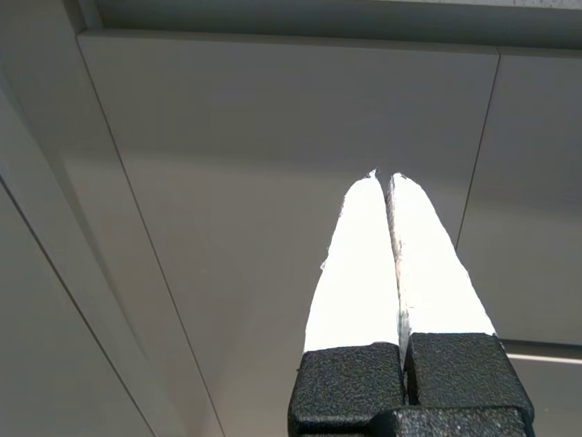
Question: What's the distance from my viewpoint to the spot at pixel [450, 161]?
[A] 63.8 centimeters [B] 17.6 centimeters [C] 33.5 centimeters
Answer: [C]

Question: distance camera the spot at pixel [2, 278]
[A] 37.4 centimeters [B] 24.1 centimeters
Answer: [A]

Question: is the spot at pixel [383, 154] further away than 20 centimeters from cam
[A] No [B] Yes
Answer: [B]

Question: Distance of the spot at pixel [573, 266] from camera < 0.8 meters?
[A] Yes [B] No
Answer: [A]

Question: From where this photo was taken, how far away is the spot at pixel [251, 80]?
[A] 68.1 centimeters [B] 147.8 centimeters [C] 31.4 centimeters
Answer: [C]

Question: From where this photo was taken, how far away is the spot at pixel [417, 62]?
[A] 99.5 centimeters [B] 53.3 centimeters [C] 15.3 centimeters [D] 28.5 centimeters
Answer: [D]

